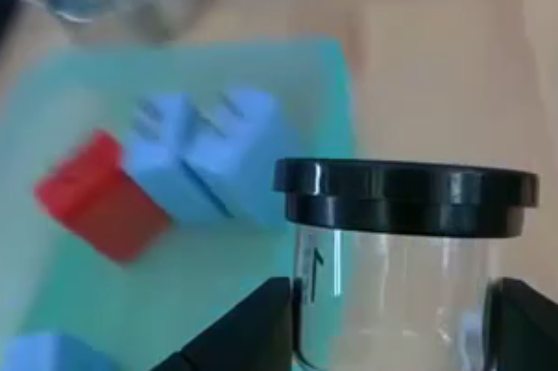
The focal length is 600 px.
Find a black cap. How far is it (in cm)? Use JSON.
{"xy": [407, 196], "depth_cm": 8.6}
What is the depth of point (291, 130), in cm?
28.8
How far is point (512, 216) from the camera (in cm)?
9.3
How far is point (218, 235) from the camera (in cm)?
31.4
